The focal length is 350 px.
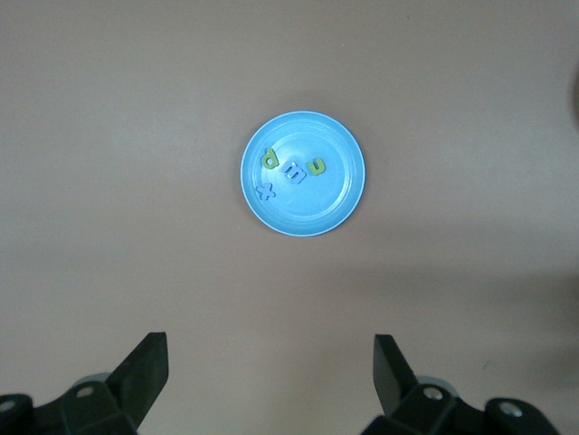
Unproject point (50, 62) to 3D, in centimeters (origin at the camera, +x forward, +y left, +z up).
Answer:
(57.8, 40.3, 26.4)

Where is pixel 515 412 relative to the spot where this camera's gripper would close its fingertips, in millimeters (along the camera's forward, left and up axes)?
(-71, -70, 11)

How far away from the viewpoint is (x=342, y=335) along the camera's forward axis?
24.39 inches

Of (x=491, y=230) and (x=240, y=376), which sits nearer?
(x=491, y=230)

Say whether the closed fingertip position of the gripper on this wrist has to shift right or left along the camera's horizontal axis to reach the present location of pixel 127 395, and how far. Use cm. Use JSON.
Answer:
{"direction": "left", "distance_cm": 4.5}

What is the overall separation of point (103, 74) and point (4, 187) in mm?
264

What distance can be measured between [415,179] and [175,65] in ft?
1.44

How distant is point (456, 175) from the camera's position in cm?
58.1

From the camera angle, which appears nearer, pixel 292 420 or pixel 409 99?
pixel 409 99

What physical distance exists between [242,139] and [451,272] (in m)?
0.42

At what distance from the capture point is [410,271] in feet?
1.98

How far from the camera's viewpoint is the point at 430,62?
1.842ft

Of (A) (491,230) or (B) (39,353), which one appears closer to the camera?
(A) (491,230)

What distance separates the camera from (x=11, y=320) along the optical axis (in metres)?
0.63

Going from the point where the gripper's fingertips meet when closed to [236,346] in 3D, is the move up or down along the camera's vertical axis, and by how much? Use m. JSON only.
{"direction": "down", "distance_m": 0.162}

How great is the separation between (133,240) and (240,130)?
10.48 inches

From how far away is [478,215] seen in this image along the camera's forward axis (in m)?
0.59

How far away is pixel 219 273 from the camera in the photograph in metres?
0.61

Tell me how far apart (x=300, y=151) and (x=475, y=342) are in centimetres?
45.2

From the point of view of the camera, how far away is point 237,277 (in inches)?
24.11

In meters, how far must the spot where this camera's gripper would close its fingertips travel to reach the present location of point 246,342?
0.49

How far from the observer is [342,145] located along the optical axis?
0.57m

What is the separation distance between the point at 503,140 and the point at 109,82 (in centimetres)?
65.9

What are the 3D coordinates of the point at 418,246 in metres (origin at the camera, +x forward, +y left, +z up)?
(0.597, -0.215, -0.044)

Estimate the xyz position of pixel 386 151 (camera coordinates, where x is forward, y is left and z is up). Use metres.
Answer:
(0.580, -0.156, 0.115)
